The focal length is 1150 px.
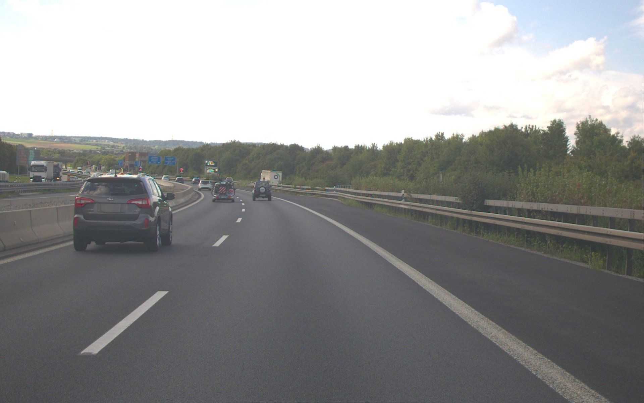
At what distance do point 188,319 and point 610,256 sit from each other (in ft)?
46.3

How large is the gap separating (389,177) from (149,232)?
55.6 meters

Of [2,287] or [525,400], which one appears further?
[2,287]

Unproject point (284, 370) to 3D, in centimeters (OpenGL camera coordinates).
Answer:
(-29, -142, -952)

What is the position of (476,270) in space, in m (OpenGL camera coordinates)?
(2.85, -1.31, -20.86)

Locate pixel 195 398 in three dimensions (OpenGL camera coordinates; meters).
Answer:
(-0.90, -1.45, -8.33)

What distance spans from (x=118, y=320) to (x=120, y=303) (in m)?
1.95

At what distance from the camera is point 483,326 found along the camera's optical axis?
1266 cm

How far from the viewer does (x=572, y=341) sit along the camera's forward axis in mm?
11544

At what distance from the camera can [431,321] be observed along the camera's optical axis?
12987 mm

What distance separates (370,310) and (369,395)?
5558 mm

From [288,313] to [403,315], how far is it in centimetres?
139

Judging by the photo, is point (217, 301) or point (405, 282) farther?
point (405, 282)

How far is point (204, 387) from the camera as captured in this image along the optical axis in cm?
880

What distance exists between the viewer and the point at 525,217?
3177 cm

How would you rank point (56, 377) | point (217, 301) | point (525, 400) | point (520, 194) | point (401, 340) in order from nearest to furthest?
point (525, 400) < point (56, 377) < point (401, 340) < point (217, 301) < point (520, 194)

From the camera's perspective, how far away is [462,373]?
9.49 meters

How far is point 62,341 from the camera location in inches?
441

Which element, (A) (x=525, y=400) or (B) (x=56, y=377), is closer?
(A) (x=525, y=400)

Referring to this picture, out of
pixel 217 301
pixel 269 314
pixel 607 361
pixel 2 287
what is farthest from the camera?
pixel 2 287

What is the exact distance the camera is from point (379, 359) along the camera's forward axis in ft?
33.8

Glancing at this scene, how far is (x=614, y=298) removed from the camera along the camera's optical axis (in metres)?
16.0

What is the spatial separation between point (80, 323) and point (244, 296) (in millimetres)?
3596
